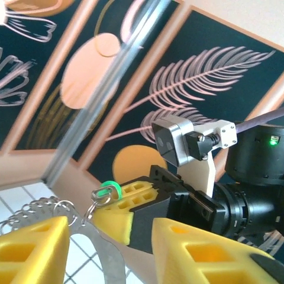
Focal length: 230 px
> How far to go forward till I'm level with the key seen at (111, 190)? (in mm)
About 106 millimetres, forward only.
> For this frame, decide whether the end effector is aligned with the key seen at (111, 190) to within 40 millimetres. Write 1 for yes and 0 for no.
0
